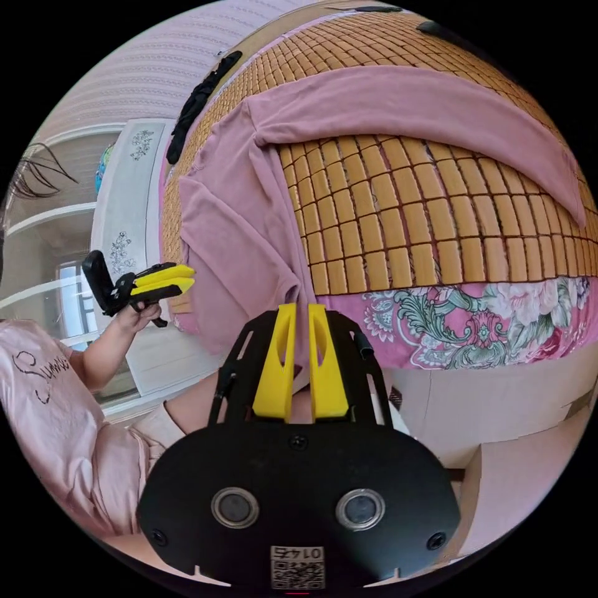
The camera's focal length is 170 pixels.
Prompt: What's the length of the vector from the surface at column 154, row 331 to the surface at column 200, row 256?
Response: 40.9 in.

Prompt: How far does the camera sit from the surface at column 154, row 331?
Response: 40.0 in.

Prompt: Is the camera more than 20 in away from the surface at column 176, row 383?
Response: Yes.

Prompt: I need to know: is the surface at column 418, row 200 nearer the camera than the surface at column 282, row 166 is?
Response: Yes.

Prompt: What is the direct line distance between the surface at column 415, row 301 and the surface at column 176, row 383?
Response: 63.2 in.

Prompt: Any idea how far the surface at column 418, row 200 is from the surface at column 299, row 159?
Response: 6.9 in.

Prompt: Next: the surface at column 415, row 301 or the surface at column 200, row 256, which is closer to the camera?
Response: The surface at column 415, row 301.

